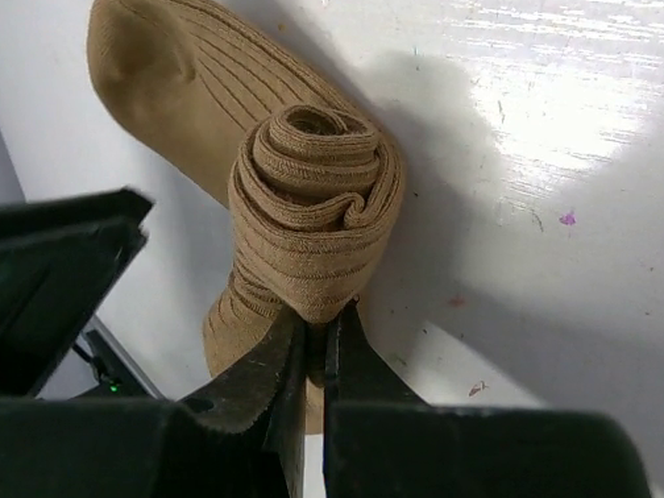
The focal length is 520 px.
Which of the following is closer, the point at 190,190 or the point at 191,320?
the point at 190,190

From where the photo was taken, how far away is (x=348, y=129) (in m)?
0.130

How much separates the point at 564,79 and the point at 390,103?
45 millimetres

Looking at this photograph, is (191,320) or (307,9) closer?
(307,9)

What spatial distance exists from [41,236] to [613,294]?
0.190 meters

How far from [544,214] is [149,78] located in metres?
0.133

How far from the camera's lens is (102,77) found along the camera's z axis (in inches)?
6.79

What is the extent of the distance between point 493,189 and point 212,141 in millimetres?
95

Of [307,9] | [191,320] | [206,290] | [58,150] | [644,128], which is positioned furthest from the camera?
[58,150]

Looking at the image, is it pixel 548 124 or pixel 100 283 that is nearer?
pixel 548 124

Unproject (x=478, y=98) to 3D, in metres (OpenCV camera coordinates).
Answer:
(0.032, -0.032, 0.110)

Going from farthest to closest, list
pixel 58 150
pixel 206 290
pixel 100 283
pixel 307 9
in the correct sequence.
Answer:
pixel 58 150
pixel 206 290
pixel 100 283
pixel 307 9

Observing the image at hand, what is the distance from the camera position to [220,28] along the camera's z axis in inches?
5.71

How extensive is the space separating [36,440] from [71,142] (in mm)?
385

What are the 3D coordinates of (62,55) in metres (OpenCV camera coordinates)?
(-0.163, -0.117, 0.311)

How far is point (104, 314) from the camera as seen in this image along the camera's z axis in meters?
0.510

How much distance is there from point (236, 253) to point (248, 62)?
0.053m

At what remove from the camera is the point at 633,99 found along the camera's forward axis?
8.8cm

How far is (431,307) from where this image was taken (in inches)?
5.77

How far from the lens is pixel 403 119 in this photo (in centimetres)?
12.9

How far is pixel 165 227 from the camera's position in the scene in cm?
28.7

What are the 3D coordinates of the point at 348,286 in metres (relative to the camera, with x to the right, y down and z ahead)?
(0.004, 0.009, 0.124)

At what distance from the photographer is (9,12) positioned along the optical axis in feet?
1.199
